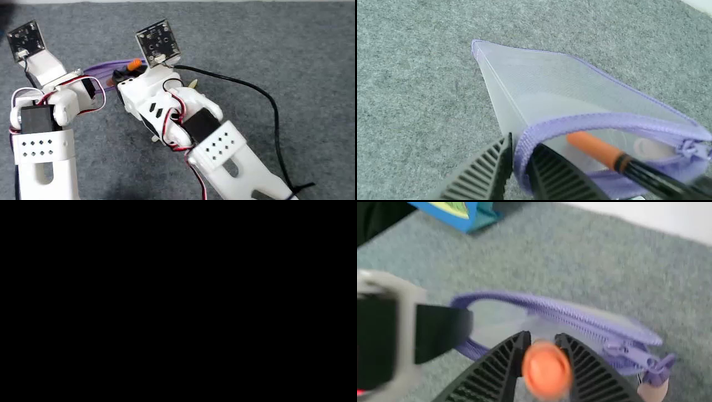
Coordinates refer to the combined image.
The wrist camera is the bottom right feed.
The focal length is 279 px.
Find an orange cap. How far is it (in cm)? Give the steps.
Location: (545, 371)
Edges: (522, 371), (571, 371)
Span in the image = 571 - 522 = 49 px
True span ~ 1.8 cm
Depth = focal length * true span / span in the image = 279 * 1.8 / 49 = 10.2 cm
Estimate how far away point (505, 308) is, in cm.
38.2
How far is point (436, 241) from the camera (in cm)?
51.0
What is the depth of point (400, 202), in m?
0.678
